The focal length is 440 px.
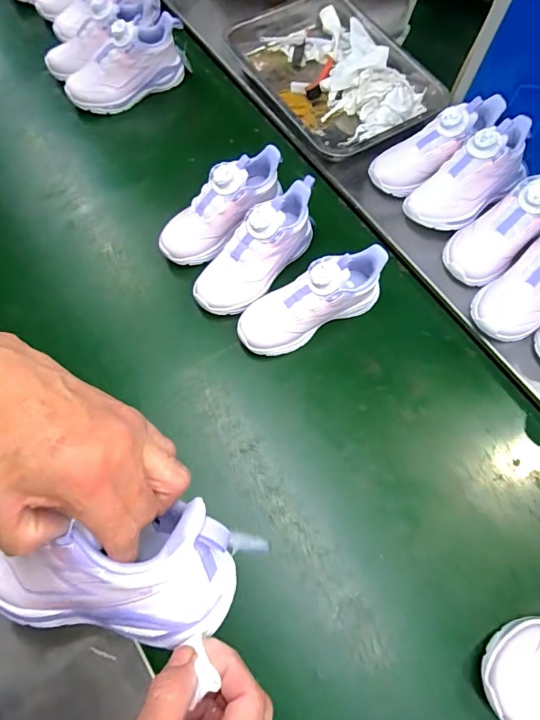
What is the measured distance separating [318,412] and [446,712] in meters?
0.356

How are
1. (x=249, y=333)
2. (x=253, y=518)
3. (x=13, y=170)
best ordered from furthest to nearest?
1. (x=13, y=170)
2. (x=249, y=333)
3. (x=253, y=518)

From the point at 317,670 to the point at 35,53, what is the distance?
1200 millimetres

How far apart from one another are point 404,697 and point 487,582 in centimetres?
16.2

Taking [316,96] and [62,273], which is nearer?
[62,273]

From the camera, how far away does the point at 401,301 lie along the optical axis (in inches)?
26.22

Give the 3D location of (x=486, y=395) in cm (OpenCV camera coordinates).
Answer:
(30.3, 4.9, 62.6)

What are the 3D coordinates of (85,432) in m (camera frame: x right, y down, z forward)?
(-0.103, 0.039, 0.245)

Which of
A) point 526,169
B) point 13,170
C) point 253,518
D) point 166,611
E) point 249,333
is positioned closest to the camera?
point 166,611

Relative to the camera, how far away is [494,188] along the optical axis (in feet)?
2.098

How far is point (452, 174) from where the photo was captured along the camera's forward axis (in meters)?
0.627

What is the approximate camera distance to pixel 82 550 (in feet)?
0.886

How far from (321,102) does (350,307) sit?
40.4 centimetres

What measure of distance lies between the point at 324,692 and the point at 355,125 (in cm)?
82.4

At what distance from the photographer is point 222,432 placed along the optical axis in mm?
591

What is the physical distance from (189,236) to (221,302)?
114mm

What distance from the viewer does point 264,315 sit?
60.3 cm

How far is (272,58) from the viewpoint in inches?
31.88

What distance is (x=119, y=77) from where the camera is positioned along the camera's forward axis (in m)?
0.778

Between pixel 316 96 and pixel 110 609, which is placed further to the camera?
pixel 316 96

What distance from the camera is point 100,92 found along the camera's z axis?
30.94 inches

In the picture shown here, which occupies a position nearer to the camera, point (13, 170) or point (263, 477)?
point (263, 477)

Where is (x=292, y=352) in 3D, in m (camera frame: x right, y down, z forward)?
(0.031, -0.012, 0.633)
